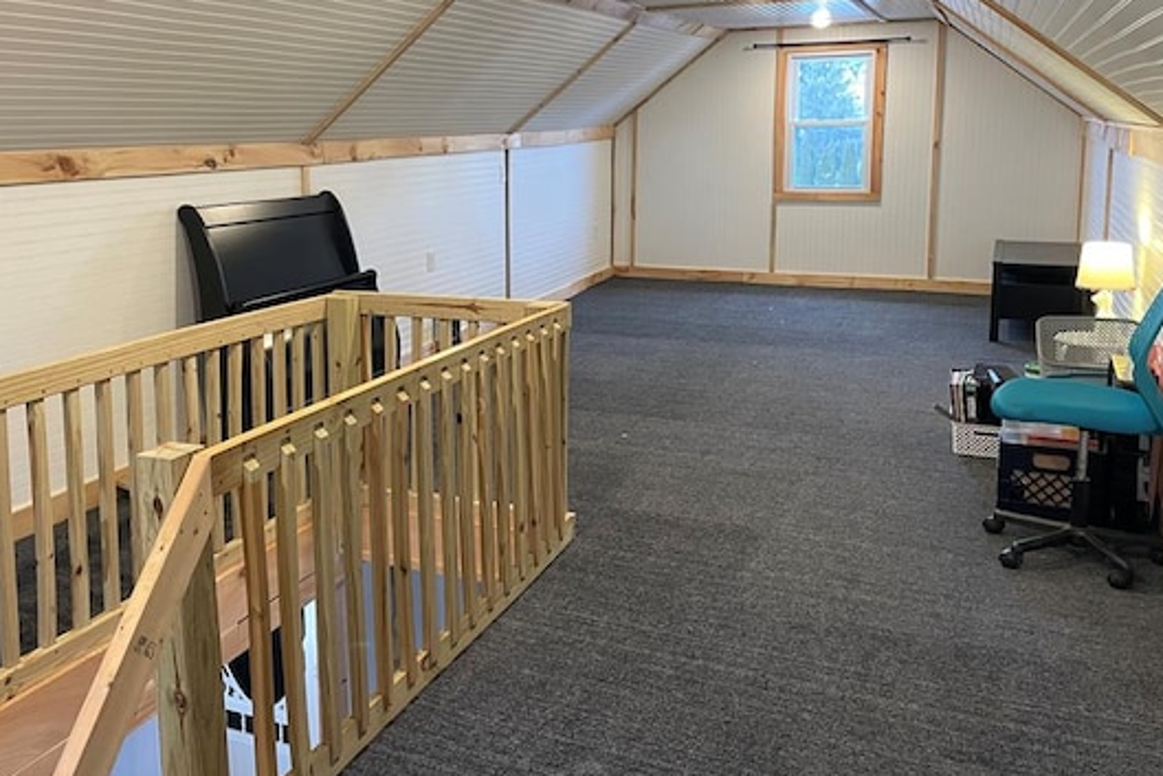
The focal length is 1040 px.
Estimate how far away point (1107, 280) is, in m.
5.078
